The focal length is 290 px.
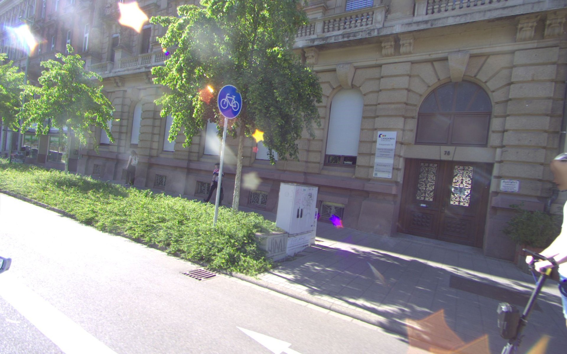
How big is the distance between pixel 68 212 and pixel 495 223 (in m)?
11.4

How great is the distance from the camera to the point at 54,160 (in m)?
24.5

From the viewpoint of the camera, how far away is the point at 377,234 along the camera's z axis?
948cm

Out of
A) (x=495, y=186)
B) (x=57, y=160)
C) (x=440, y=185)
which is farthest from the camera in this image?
(x=57, y=160)

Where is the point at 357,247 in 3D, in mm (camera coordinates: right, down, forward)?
(1870, 1537, 7501)

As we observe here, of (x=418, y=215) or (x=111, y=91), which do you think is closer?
(x=418, y=215)

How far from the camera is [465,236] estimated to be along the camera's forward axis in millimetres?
8902

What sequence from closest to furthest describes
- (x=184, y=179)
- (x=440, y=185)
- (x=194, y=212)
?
(x=194, y=212) < (x=440, y=185) < (x=184, y=179)

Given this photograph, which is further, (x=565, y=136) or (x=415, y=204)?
(x=415, y=204)

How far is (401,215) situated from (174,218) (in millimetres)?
7259

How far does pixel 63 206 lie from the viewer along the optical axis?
7891mm

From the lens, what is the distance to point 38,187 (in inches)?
387

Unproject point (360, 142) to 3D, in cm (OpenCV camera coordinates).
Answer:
(267, -143, 1031)

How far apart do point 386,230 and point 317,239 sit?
9.18ft

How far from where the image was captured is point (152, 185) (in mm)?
16209

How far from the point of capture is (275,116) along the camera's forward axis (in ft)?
18.5

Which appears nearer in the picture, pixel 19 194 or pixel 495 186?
pixel 495 186

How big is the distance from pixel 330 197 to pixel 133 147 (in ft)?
46.0

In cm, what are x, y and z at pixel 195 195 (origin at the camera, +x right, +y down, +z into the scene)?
(-438, 50, 1437)

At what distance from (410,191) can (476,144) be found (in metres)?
2.28

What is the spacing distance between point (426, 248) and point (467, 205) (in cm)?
213

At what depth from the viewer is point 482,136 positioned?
858 centimetres

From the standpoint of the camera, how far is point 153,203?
7.38 meters
